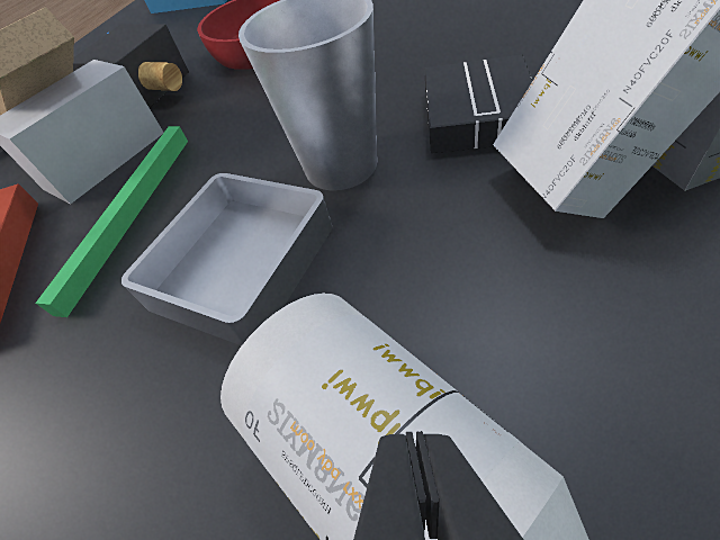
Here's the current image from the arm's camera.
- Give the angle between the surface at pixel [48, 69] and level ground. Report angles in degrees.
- 37 deg.
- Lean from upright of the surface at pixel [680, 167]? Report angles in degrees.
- 0 deg.
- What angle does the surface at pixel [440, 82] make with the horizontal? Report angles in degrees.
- 0 deg.
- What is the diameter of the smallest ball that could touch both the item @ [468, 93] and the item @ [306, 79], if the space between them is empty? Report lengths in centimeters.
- 3 cm.
